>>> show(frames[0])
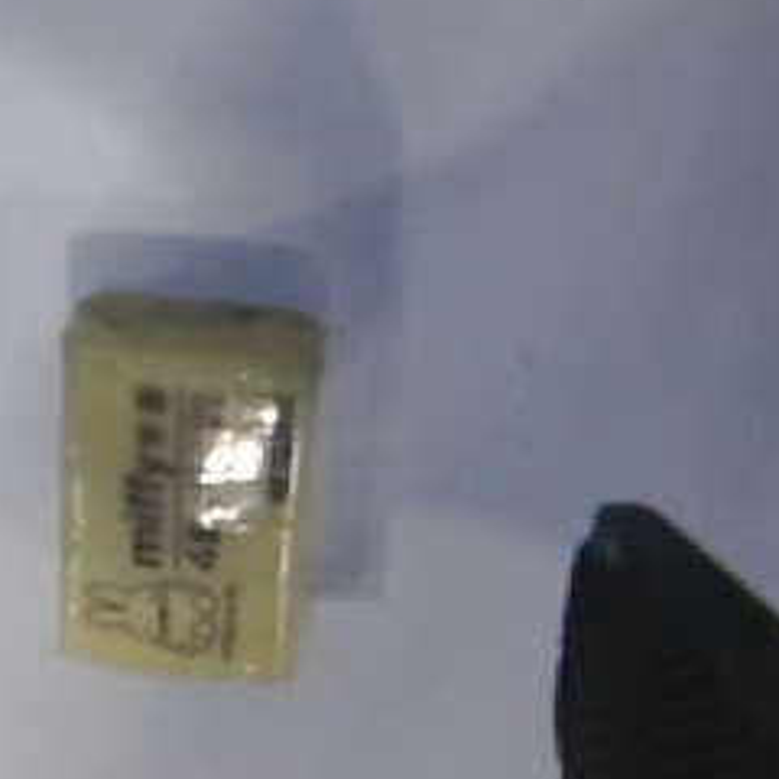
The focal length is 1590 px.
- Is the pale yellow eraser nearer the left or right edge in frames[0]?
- left
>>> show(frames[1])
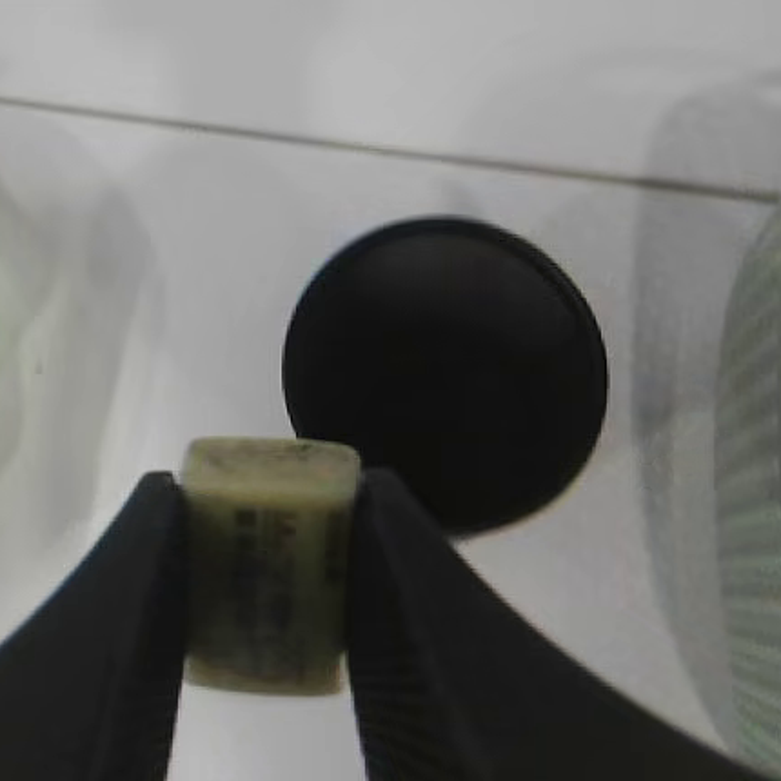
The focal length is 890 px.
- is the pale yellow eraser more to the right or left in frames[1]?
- left
